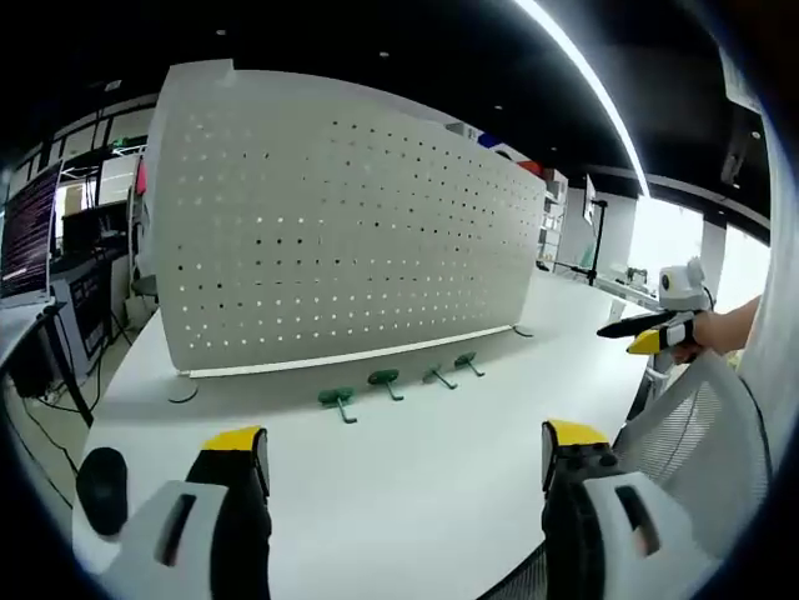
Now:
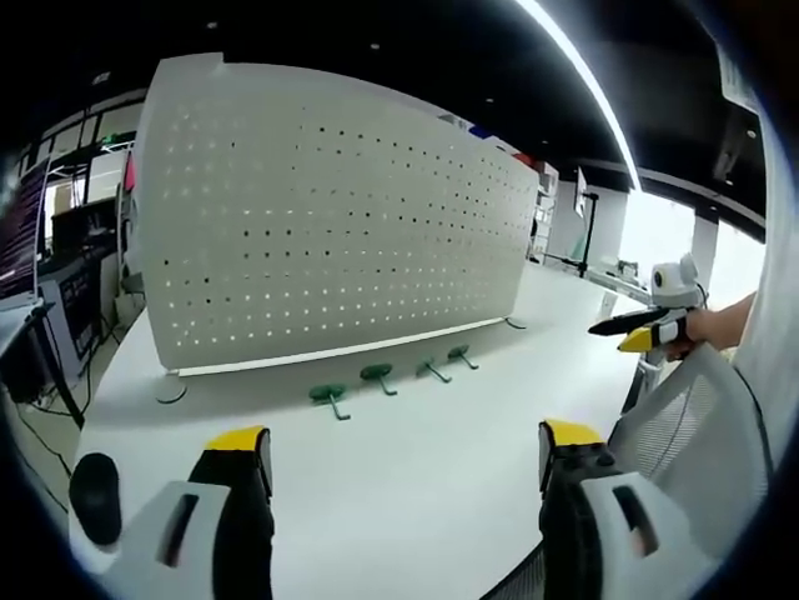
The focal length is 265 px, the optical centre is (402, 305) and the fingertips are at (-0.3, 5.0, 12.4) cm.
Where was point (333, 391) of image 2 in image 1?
[341, 395]
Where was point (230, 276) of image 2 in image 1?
[242, 282]
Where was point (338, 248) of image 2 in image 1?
[348, 256]
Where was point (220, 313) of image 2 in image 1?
[232, 317]
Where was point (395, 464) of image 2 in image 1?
[399, 467]
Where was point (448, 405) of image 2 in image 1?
[454, 411]
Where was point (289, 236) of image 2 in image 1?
[300, 245]
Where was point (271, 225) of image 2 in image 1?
[283, 233]
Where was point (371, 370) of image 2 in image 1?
[379, 375]
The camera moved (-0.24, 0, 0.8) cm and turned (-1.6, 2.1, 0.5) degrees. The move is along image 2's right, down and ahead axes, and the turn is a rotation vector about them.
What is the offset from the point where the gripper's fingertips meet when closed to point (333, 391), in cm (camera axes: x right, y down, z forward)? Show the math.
Same point in image 1: (341, 395)
Lens distortion: small
Without the rotation = (341, 395) rotated by (1.6, -2.1, -0.5) degrees = (332, 388)
Disparity in y = 388 − 391 = -3 px, too small to triangulate
Depth by eye ≈ 29.4 cm
Right of the camera ≈ -8.2 cm
Down from the camera ≈ 10.1 cm
Offset = (right, down, depth) − fingertips = (-8.2, 10.1, 29.4) − (-0.3, 5.0, 12.4) = (-7.9, 5.1, 17.0) cm
Between the fingers? no
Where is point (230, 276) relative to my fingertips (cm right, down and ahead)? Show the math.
Same point in image 1: (242, 282)
Lens distortion: too large to triangulate
Depth by eye ≈ 26.2 cm
Right of the camera ≈ -20.3 cm
Down from the camera ≈ -3.4 cm
Offset = (right, down, depth) − fingertips = (-20.3, -3.4, 26.2) − (-0.3, 5.0, 12.4) = (-20.0, -8.4, 13.8) cm
Between the fingers? no
